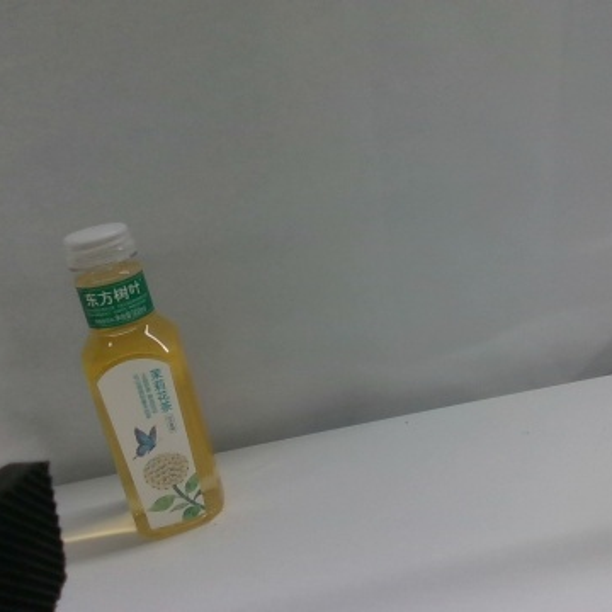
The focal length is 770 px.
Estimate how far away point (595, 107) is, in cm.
58.4
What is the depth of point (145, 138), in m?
0.56
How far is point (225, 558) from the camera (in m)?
0.50
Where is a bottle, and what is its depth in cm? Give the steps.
Pixel: (133, 354)
Edge pixels: (91, 228), (186, 528)
Apparent size = sqrt((186 - 91)**2 + (528 - 228)**2) = 315 px
Physical size ~ 21.1 cm
Distance = focal length * physical size / apparent size = 770 * 21.1 / 315 = 51.6 cm
